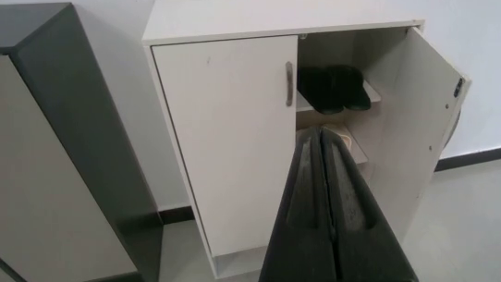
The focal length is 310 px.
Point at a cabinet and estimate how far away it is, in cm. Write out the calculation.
Position in the image: (277, 17)
Endpoints: (173, 142), (468, 78)
Span in the image = sqrt((468 - 173)^2 + (142 - 78)^2) = 302 px
Actual span: about 50.7 cm
Depth = focal length * actual span / span in the image = 310 * 50.7 / 302 = 52.0 cm
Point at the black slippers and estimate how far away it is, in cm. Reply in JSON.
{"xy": [335, 87], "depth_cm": 70.5}
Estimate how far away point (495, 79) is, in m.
1.073
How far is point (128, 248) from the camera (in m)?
0.737
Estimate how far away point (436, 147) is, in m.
0.551
